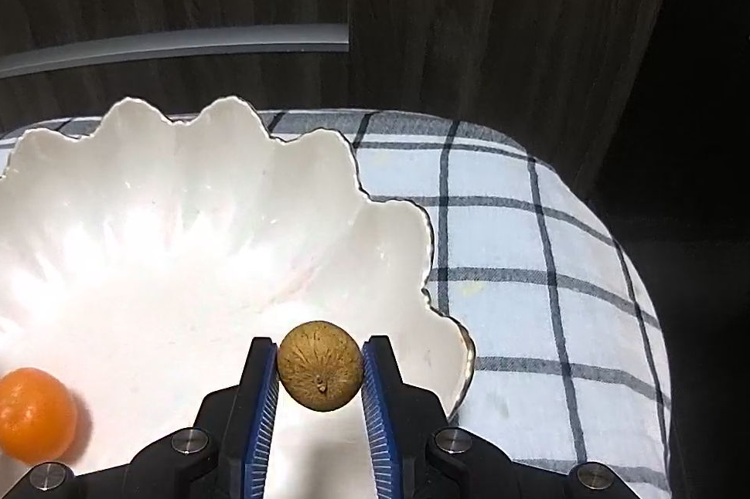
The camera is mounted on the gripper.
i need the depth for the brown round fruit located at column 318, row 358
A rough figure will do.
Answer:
11 centimetres
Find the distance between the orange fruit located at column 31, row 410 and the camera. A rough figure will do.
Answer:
16 centimetres
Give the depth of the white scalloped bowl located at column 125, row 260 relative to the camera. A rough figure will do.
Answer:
26 centimetres
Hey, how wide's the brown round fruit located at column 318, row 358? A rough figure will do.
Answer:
2 centimetres
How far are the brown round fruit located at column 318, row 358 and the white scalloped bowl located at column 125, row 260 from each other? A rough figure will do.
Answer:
19 centimetres
